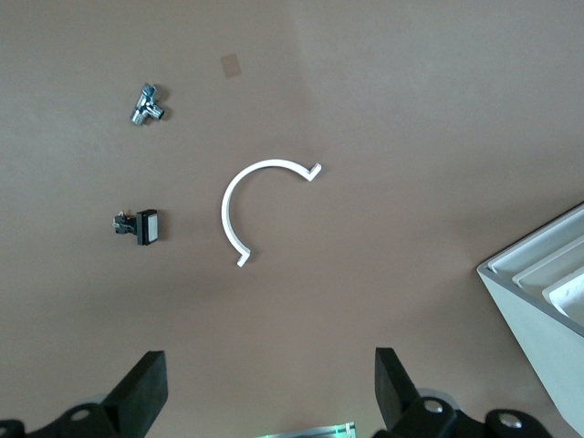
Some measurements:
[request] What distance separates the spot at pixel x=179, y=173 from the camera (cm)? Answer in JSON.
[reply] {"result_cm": 53.3}
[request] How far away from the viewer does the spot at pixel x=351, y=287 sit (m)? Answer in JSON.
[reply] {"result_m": 0.586}
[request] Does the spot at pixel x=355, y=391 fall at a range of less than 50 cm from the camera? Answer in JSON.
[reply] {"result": false}
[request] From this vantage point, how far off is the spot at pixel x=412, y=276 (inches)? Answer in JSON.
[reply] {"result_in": 23.0}
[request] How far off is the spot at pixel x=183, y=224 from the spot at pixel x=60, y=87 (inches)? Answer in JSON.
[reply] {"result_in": 10.2}
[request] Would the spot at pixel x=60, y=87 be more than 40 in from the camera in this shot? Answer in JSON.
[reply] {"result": false}
